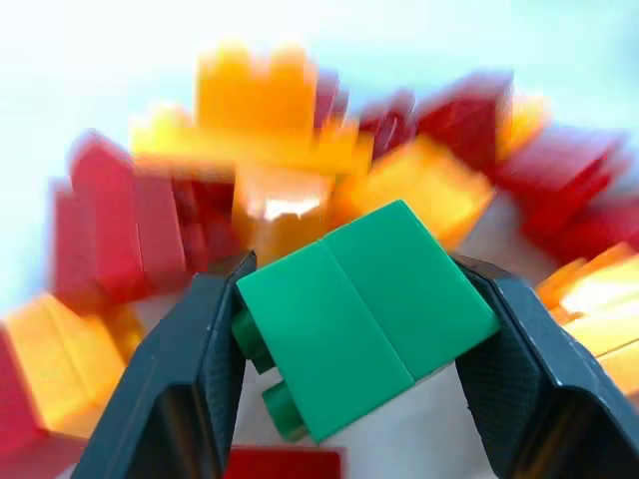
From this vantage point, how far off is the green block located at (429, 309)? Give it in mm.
~72 mm
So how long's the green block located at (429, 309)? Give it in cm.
~3.3 cm
